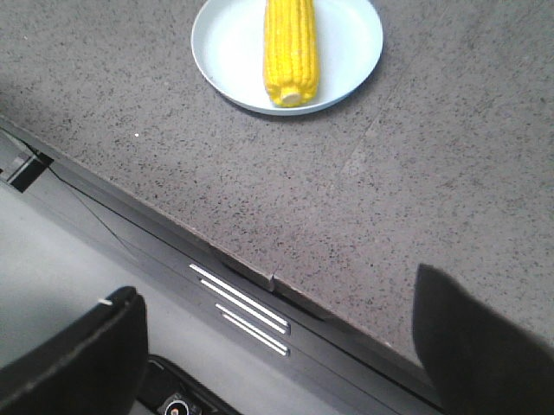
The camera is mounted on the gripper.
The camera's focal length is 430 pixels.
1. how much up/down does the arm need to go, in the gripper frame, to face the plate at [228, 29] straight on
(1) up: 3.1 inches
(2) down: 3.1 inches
1
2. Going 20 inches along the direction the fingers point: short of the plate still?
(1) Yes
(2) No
2
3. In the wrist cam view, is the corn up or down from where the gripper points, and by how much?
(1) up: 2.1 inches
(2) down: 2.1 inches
1
